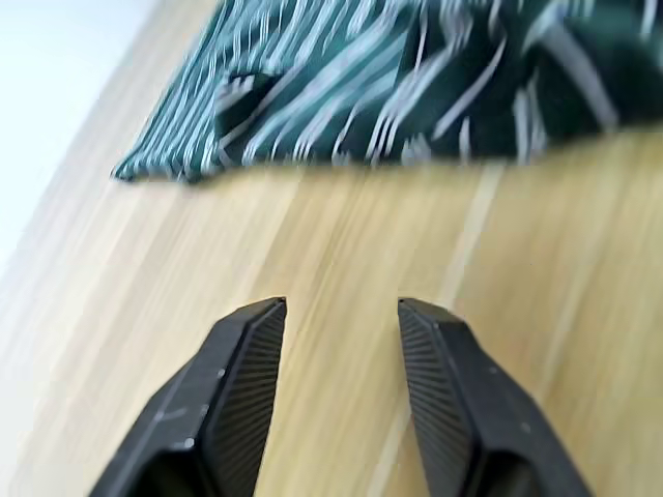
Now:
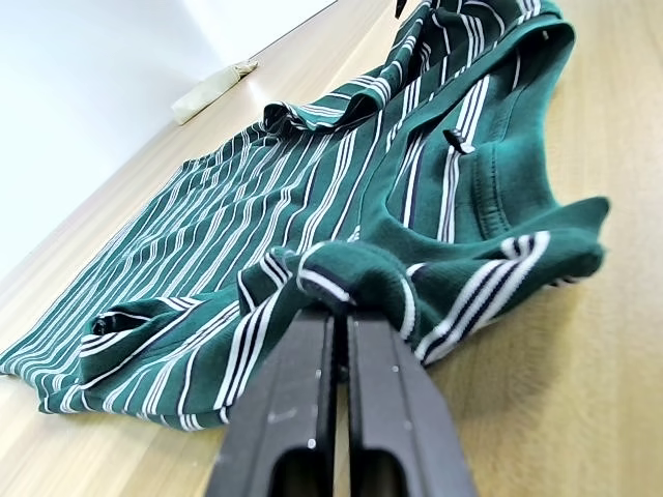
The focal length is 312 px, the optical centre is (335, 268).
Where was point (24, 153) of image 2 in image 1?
[87, 22]
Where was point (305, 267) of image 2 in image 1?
moved
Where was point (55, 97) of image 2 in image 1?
out of view
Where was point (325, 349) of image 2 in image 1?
on the gripper
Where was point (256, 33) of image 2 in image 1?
out of view
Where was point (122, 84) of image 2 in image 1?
out of view
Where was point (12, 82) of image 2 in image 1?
out of view
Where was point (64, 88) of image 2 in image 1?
out of view
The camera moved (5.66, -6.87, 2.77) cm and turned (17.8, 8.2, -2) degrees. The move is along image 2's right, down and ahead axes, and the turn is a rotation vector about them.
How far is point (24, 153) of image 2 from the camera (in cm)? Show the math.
Same point in image 1: (87, 22)
Lens distortion: small
Corrected for the turn = (87, 22) rotated by (-17.8, -8.2, 2) degrees = (68, 125)
Parallax in x = 68 − 24 = 44 px
Pixels from centre = 68 − 335 = -267 px
Depth = (focal length × move right − pixels from centre × move ahead) ÷ parallax = (312 × 5.66 − (-267) × 2.77) ÷ 44 = (1765.92 − (-739.59)) ÷ 44 = 2505.51 ÷ 44 = 56.9 cm
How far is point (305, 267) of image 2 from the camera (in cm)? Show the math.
Same point in image 1: it moved, so can't triangulate
Estimated depth ≈ 8.6 cm
